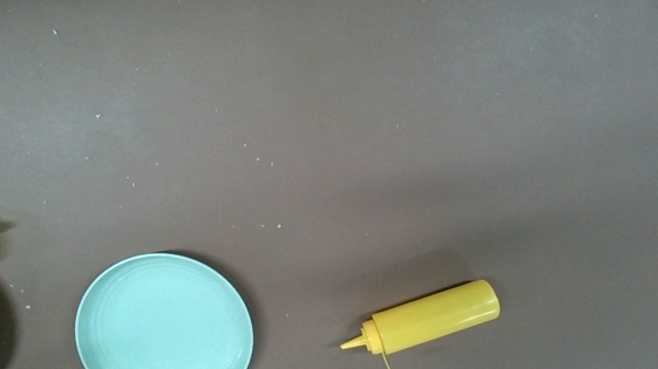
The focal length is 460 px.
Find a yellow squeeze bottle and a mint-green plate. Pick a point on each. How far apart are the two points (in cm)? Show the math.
Yellow squeeze bottle: pixel (400, 327), depth ~ 50.2 cm
Mint-green plate: pixel (163, 326), depth ~ 53.1 cm
Difference in the image plane ~ 27.0 cm
Depth difference = 53.1 - 50.2 = 2.9 cm
Distance = sqrt(difference in the image plane**2 + depth difference**2) = sqrt(27.0**2 + 2.9**2) = 27.2 cm
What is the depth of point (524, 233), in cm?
52.5
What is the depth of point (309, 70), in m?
0.474
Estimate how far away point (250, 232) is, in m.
0.513
